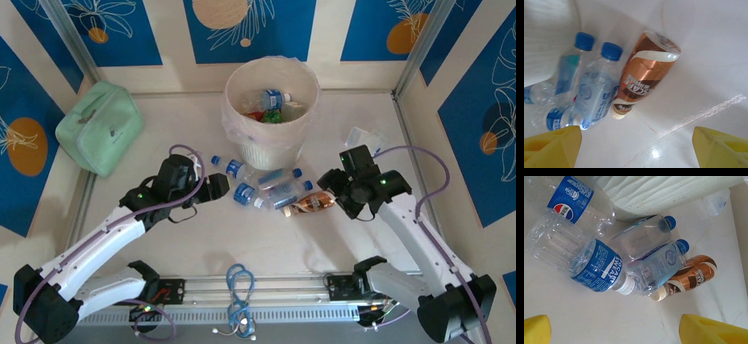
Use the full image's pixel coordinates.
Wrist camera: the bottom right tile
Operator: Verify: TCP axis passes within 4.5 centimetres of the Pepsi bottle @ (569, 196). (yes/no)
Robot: no
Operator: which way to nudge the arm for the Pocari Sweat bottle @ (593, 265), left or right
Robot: My answer: left.
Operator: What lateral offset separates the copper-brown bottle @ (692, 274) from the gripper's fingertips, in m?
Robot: Just about 0.153 metres to the right.
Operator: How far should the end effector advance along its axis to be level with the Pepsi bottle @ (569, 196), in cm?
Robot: Still 15.8 centimetres.
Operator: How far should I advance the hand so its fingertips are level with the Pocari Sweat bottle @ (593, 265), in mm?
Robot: About 120 millimetres.
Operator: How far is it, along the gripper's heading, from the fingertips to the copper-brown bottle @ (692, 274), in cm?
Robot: The copper-brown bottle @ (692, 274): 22.5 centimetres.
